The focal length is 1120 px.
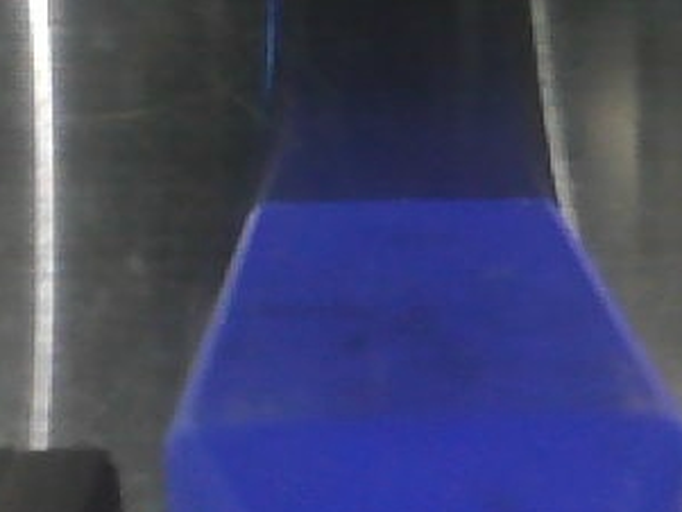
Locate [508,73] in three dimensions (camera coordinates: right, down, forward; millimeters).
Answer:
(24, -26, 157)

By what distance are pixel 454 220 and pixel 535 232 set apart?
0.47 inches

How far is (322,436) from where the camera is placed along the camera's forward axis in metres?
0.099

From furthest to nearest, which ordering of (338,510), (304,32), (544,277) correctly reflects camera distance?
(304,32), (544,277), (338,510)

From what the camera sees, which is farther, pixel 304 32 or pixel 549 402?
pixel 304 32

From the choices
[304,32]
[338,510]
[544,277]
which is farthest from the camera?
[304,32]

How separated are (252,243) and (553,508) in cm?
6.4

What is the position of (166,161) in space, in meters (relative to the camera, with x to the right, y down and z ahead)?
(-0.025, -0.013, 0.163)

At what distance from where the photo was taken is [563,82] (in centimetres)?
15.7

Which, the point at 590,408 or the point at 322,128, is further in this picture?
the point at 322,128

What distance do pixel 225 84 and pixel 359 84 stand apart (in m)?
0.019

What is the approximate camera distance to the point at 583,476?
0.315 feet

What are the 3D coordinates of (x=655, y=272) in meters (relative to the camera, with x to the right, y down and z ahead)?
(0.047, 0.003, 0.165)

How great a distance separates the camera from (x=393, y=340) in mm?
116

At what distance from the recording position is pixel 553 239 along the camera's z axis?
14.7cm

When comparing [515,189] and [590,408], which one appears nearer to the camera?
[590,408]

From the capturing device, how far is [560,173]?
6.34 inches

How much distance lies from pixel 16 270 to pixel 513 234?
73 millimetres

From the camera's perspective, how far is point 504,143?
0.160 m

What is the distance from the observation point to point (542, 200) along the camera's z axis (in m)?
0.162

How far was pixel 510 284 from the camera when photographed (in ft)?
0.427

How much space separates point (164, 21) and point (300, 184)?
2.9 centimetres

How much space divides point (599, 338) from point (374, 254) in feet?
0.127
